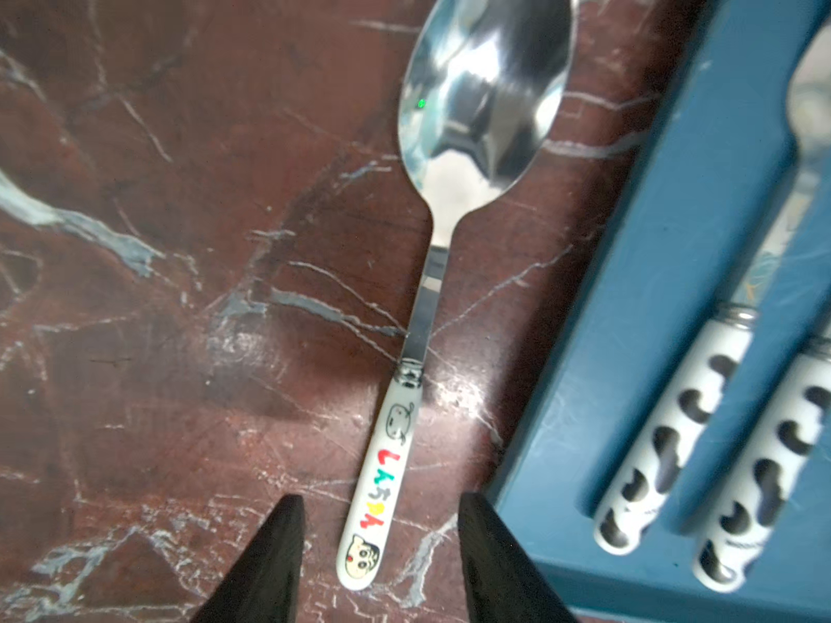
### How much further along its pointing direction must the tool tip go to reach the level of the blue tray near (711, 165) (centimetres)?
About 3.6 centimetres

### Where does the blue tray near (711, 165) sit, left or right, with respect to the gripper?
Right

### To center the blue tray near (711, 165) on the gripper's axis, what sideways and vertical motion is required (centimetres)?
8.7 centimetres to the right / 7.8 centimetres up

